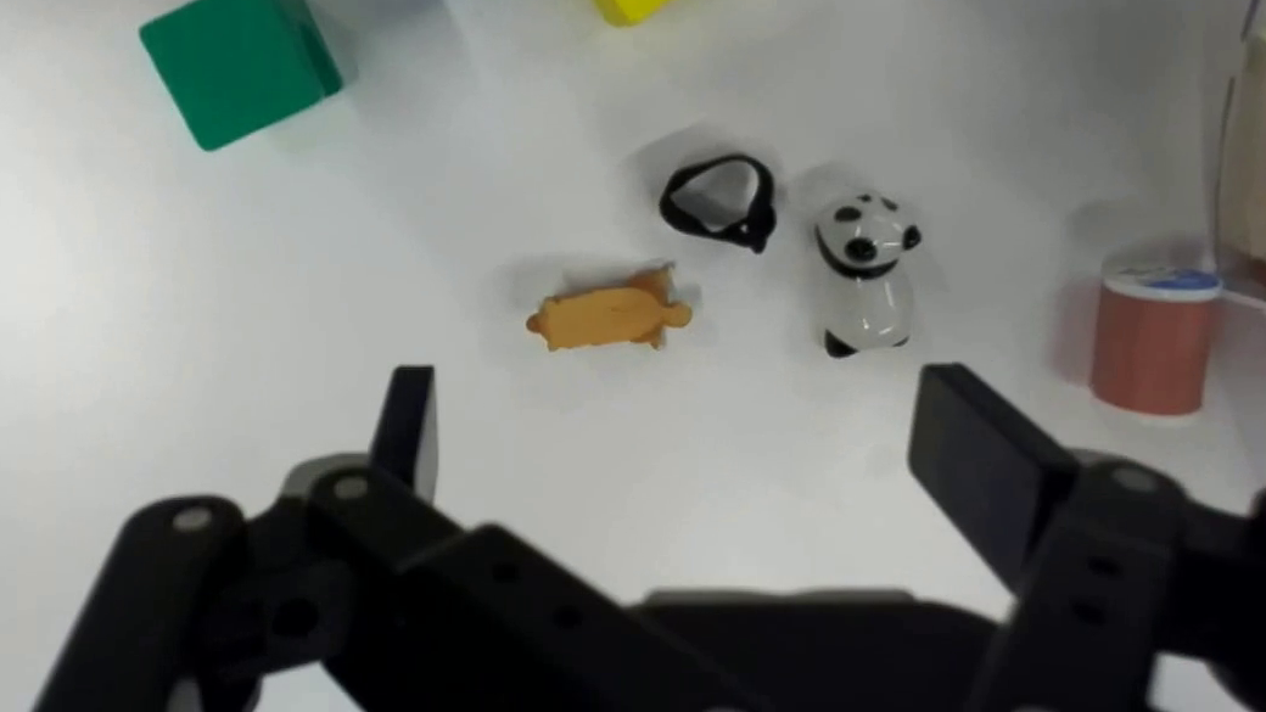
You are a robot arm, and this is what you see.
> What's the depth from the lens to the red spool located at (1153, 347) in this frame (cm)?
27.0 centimeters
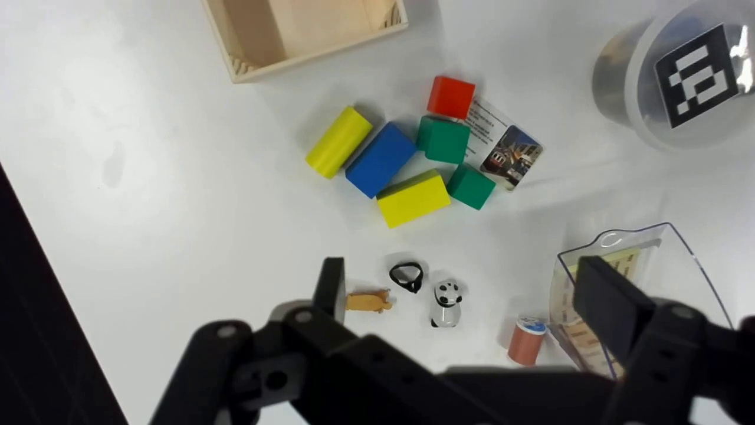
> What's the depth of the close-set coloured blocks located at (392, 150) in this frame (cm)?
35.9 centimeters
